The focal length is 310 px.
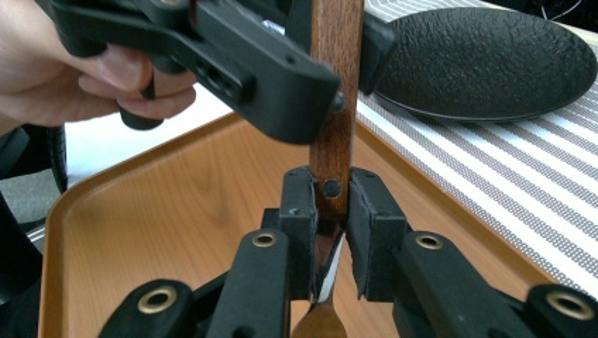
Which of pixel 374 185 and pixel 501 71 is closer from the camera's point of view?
pixel 374 185

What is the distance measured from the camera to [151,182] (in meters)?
0.276

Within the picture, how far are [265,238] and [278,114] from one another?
0.100 ft

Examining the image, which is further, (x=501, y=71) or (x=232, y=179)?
(x=501, y=71)

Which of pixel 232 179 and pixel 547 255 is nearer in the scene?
pixel 547 255

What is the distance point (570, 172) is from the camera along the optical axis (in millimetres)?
222

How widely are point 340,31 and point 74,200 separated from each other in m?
0.293

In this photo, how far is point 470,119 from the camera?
238mm

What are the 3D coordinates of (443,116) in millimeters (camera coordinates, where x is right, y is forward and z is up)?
(117, 246, 42)

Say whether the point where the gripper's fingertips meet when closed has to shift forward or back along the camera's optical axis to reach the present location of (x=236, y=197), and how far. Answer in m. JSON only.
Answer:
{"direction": "forward", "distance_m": 0.136}

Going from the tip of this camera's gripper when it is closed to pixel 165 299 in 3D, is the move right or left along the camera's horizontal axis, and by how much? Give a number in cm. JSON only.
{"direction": "left", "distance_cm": 3.3}

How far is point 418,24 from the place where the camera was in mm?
377

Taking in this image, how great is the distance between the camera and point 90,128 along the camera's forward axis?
36.3 centimetres

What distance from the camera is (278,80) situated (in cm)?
7.2

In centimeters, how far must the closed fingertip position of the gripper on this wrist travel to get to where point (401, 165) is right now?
14.5

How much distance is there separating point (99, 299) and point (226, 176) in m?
0.125

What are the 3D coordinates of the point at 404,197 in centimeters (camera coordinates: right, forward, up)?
(7.7, 22.4, -2.1)

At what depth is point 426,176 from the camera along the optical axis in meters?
0.222

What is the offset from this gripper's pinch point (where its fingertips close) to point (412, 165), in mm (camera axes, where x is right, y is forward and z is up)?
(77, 119, 9)

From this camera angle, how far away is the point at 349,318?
0.176 m

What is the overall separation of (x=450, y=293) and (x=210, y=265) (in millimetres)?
189

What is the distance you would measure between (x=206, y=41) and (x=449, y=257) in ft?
0.250

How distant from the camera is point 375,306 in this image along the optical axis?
0.585 ft

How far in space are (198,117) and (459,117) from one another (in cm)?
26.0

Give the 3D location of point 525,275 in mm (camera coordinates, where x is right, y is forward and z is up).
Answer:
(129, 173, -61)

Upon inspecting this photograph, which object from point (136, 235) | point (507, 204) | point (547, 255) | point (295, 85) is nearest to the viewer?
point (295, 85)

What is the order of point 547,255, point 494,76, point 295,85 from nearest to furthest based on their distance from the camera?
1. point 295,85
2. point 547,255
3. point 494,76
